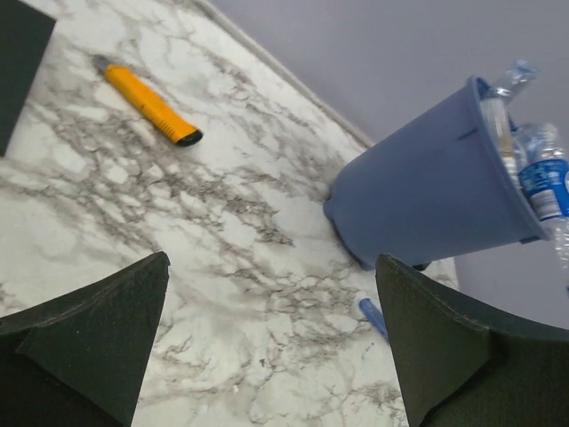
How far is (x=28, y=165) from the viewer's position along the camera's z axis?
0.312 metres

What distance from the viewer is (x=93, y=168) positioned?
1.153 ft

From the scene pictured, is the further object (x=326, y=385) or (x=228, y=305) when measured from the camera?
(x=326, y=385)

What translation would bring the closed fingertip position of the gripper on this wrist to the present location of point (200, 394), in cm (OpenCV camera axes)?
(-8.0, 15.8, 19.6)

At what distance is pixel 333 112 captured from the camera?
0.742 meters

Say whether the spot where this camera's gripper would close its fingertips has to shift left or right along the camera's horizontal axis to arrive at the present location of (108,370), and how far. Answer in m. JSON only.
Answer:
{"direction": "left", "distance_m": 0.045}

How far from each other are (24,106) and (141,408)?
301mm

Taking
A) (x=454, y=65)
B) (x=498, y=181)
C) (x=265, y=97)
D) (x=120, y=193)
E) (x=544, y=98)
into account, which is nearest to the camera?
(x=120, y=193)

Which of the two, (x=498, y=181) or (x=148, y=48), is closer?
(x=498, y=181)

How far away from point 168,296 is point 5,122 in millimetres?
210

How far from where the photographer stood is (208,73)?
517 mm

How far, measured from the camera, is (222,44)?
567 mm

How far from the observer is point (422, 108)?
740 mm

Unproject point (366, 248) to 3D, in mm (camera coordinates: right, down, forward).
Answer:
(126, 49, 554)

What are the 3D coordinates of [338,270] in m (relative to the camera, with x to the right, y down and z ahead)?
(0.082, 0.085, 0.562)

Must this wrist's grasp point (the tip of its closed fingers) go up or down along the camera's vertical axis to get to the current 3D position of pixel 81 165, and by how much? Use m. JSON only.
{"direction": "up", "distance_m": 0.071}

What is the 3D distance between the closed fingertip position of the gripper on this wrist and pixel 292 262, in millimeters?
353

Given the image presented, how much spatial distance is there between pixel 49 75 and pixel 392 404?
62.6 centimetres

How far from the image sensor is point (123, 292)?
0.353ft

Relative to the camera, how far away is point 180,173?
421mm

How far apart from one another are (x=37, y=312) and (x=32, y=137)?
31.3 centimetres

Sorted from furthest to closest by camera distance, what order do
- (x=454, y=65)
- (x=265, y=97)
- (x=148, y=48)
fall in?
(x=454, y=65) > (x=265, y=97) > (x=148, y=48)

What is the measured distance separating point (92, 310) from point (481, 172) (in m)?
0.423

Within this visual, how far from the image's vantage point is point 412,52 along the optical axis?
63.4cm

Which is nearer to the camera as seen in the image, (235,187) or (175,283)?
(175,283)

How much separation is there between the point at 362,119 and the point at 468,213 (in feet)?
1.352

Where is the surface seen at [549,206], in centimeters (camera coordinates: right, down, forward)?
(33.0, -1.4, 43.3)
